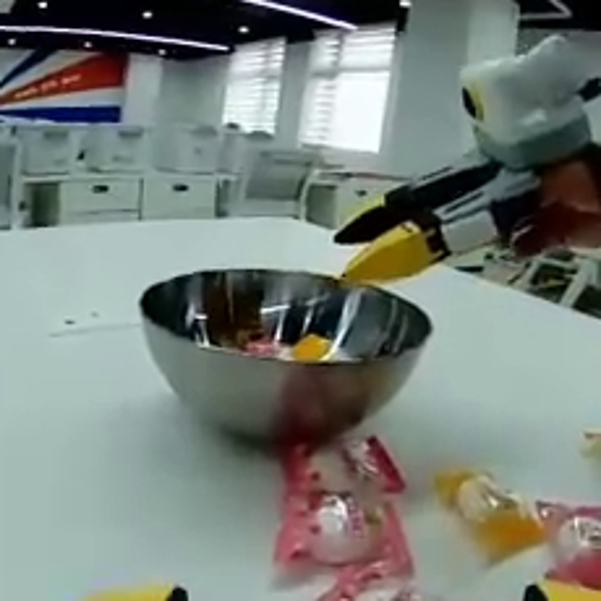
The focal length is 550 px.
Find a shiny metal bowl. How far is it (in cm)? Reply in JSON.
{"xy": [202, 317], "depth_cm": 41.4}
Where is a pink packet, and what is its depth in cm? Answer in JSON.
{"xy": [335, 529], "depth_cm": 26.6}
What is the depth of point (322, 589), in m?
0.246
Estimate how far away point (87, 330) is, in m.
0.516
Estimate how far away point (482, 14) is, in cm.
391.6
